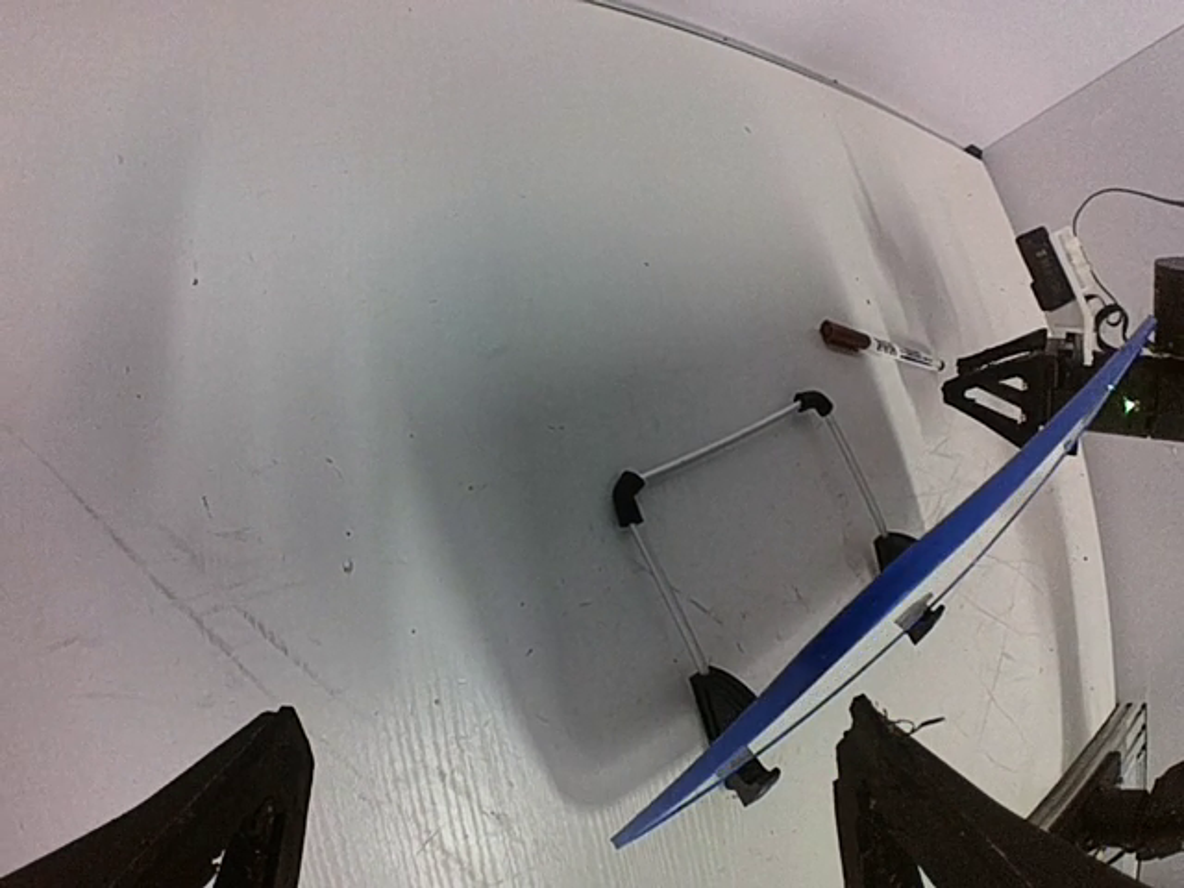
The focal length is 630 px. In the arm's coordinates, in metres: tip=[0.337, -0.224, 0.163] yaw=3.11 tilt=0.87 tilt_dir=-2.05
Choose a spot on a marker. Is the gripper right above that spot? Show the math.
Marker: pixel (840, 337)
Where the gripper would land: (390, 676)
Offset right in the image ≈ 0.269 m
Offset up in the image ≈ 0.203 m
Image right, in the arm's axes = (cos(yaw), sin(yaw)) = (cos(3.11), sin(3.11)) = (-1.000, 0.032)
Image up, in the arm's axes = (-sin(yaw), cos(yaw)) = (-0.032, -1.000)
Move = offset right × image right + offset up × image up = 0.269 × (-1.000, 0.032) + 0.203 × (-0.032, -1.000) = (-0.275, -0.194) m
New position = tip + move = (0.337, -0.224) + (-0.275, -0.194) = (0.062, -0.418) m
Length of the move = √((-0.275)² + (-0.194)²) = 0.337 m
Lined up (within 0.02 m)? 0.337 ≥ 0.02, so no
